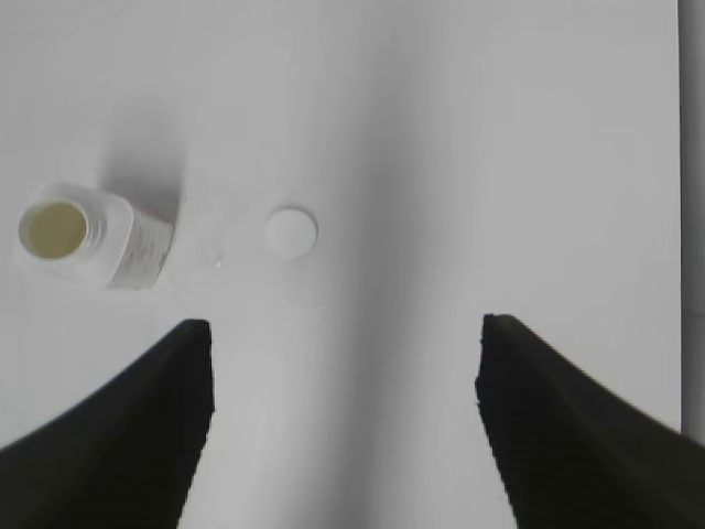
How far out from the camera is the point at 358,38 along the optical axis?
0.420 metres

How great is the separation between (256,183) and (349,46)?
128mm

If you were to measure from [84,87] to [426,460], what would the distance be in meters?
0.380

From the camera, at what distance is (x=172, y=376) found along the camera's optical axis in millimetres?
95

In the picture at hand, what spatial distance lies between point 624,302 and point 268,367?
278 millimetres

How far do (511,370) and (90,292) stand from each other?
0.376 meters

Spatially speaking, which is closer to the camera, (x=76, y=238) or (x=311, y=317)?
(x=76, y=238)

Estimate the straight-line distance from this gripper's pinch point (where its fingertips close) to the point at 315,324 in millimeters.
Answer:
292

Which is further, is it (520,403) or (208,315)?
(208,315)

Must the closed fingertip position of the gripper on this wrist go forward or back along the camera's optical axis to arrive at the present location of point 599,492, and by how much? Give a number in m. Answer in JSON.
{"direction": "back", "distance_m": 0.051}

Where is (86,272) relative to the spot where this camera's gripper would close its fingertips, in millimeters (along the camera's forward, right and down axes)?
(184, -149, -10)

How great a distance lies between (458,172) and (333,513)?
0.274 meters

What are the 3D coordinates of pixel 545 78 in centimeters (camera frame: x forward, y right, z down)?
(42.6, 14.9, -12.9)

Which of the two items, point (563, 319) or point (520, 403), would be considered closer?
point (520, 403)

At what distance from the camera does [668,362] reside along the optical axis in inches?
16.54

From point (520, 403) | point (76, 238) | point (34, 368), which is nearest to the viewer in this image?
point (520, 403)

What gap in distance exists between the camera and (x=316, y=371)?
0.408m

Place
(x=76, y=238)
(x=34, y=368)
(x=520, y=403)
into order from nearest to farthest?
(x=520, y=403) → (x=76, y=238) → (x=34, y=368)

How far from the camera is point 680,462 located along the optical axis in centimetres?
6.7

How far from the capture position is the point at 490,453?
41.2 cm

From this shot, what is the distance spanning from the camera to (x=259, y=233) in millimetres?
411

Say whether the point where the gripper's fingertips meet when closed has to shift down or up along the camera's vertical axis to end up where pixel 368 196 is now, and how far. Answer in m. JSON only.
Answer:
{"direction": "up", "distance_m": 0.062}

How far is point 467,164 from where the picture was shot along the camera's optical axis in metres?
0.420

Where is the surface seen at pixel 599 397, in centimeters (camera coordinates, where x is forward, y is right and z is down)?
(8.5, 3.8, 2.4)

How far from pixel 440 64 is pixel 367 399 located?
0.264 meters

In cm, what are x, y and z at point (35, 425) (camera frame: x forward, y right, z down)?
(39.7, -23.2, 13.2)

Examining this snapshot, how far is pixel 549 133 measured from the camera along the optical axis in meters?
0.424
